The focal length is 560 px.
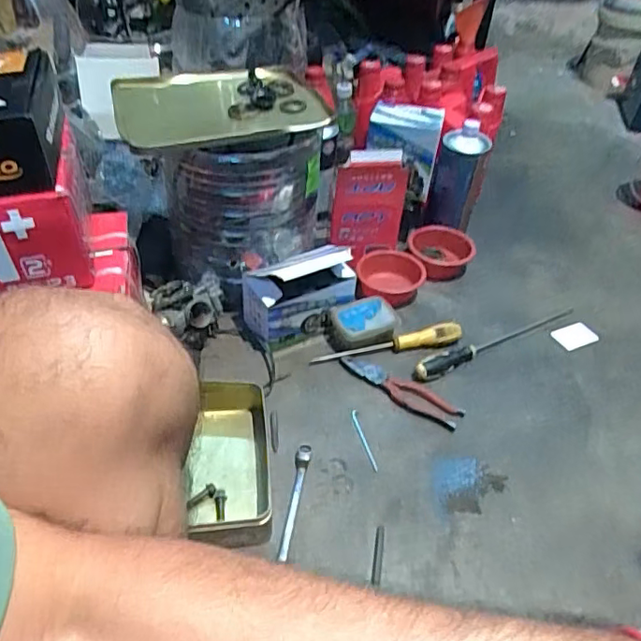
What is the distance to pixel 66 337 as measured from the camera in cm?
23.1

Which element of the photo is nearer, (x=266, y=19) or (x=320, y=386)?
(x=320, y=386)

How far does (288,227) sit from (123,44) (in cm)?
51.1

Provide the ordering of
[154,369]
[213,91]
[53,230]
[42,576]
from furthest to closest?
[213,91] > [53,230] > [154,369] > [42,576]

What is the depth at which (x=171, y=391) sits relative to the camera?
268 mm

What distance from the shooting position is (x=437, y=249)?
110.4 cm

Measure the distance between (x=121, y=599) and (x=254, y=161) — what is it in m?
0.690

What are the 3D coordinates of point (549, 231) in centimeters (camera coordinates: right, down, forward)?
(48.9, -18.7, 125.1)

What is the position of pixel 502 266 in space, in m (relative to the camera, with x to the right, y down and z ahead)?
(0.355, -0.104, 1.136)

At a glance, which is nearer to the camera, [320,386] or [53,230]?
[53,230]

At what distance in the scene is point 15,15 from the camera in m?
1.249

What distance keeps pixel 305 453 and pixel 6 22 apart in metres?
1.249

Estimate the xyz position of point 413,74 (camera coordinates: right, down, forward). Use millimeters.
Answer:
(207, -556, 1324)

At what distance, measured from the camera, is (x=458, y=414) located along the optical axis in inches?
32.86

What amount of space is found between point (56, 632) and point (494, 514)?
2.047 feet

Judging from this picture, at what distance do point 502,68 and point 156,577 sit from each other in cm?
221.2

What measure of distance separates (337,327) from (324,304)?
48mm

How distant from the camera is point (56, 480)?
227 mm

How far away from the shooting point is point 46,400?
0.727 ft

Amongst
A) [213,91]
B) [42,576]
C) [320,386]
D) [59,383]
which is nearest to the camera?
[42,576]

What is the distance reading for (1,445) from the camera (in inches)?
8.58

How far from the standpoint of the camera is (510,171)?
4.738 feet

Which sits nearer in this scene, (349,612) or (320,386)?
(349,612)
